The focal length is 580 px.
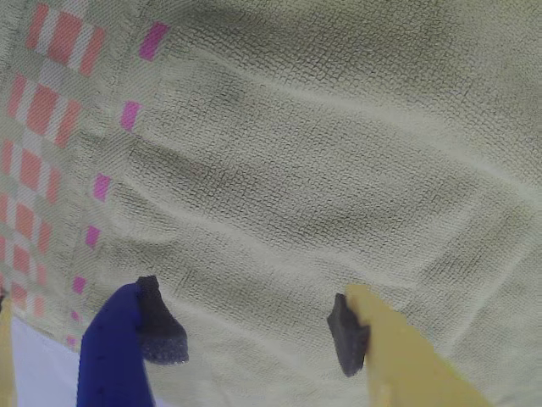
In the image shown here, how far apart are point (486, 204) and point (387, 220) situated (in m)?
0.029

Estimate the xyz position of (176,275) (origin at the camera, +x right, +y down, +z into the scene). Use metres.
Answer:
(-0.034, 0.026, 0.198)

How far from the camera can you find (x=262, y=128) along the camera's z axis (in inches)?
6.20

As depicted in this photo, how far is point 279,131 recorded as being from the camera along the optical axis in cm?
15.7

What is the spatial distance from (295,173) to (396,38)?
0.051 metres

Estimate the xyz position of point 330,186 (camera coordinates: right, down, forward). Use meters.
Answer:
(0.017, -0.004, 0.163)

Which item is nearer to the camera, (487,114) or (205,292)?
(487,114)

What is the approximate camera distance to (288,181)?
0.543ft

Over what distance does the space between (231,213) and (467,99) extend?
0.079m

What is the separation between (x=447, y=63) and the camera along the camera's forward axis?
12.9 cm

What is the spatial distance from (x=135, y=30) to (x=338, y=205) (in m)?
0.077

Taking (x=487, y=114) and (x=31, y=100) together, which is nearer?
(x=487, y=114)

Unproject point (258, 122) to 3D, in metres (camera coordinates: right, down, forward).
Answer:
(-0.004, -0.022, 0.157)

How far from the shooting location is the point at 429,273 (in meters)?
0.170

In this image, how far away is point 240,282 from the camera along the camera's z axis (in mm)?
195

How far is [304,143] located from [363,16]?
4.1 centimetres

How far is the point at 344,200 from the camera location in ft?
0.540

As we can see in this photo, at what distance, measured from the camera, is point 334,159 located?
15.7 cm

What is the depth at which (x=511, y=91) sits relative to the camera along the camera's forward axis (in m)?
0.129
